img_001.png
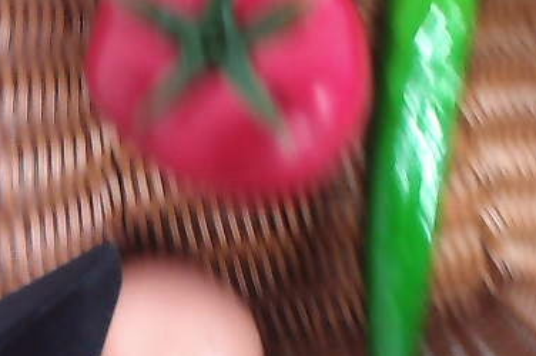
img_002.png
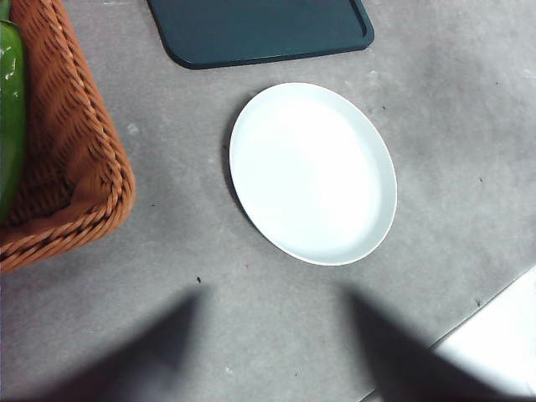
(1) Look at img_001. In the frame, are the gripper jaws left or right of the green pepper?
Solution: left
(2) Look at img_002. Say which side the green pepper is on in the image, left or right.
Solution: left
